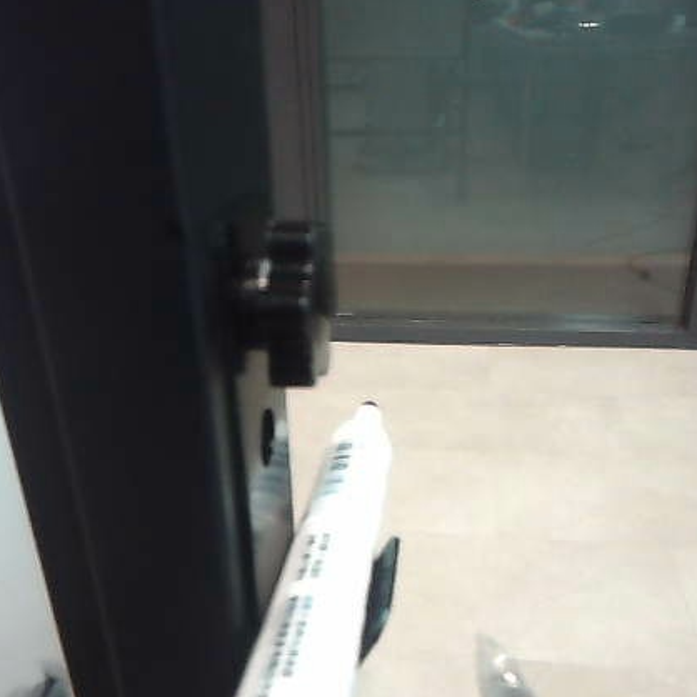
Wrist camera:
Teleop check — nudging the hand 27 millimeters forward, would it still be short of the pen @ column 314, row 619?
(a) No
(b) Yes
a
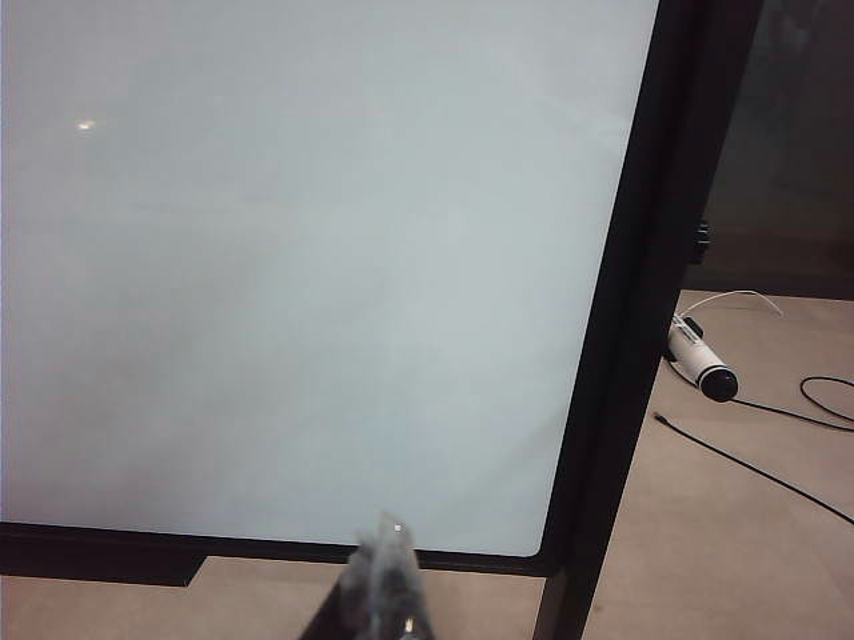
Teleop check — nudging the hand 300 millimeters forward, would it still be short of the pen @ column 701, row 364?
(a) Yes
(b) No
b
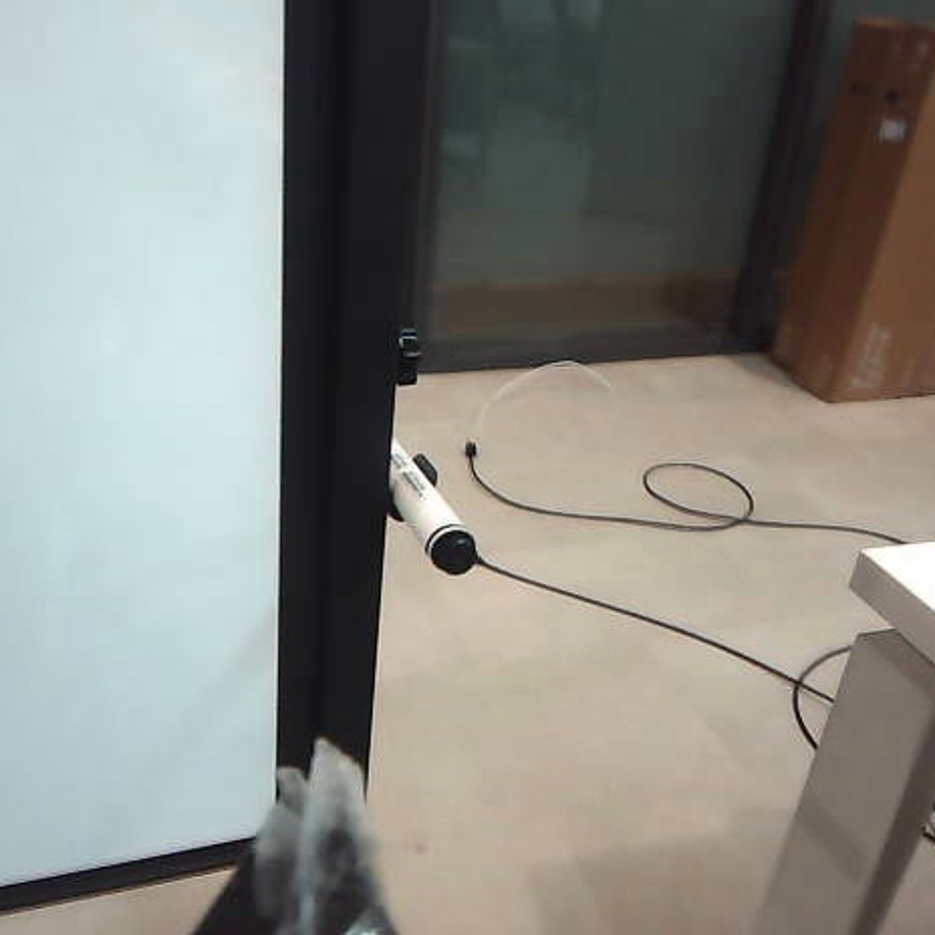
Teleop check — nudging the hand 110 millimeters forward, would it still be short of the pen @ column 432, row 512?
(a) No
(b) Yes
b
